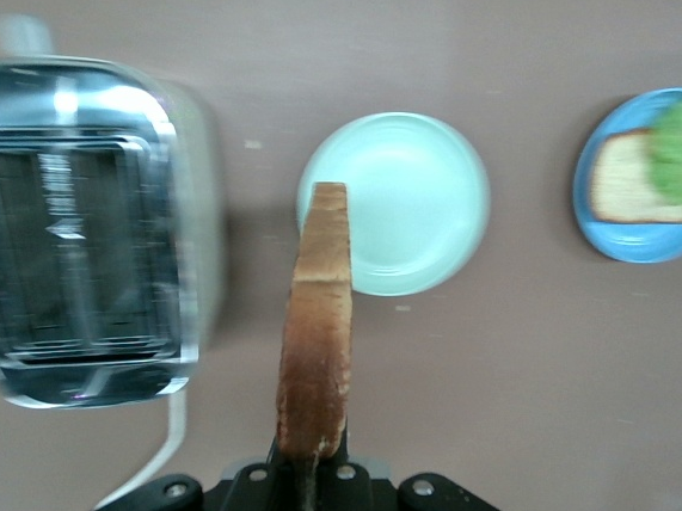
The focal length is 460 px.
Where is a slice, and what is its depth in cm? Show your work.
Location: (622, 194)
Edge pixels: (644, 129), (644, 222)
Span in pixels = 222 - 129 = 93 px
Real span ~ 10.7 cm
Distance = focal length * real span / span in pixels = 460 * 10.7 / 93 = 52.9 cm
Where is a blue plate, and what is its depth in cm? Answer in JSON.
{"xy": [631, 244], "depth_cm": 55.6}
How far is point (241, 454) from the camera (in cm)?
59.0
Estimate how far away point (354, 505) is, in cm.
10.1
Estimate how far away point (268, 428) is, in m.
0.584
